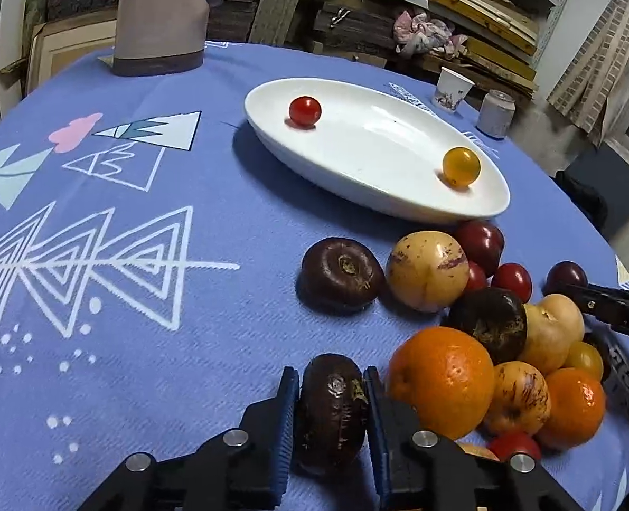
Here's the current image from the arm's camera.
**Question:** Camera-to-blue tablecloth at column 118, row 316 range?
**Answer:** 13.1 centimetres

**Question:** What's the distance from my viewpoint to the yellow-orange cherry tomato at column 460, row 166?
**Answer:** 28.3 centimetres

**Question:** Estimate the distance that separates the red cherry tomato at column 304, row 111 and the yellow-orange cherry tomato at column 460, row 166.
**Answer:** 15.5 centimetres

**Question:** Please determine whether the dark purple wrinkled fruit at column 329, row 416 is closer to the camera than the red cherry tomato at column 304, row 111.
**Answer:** Yep

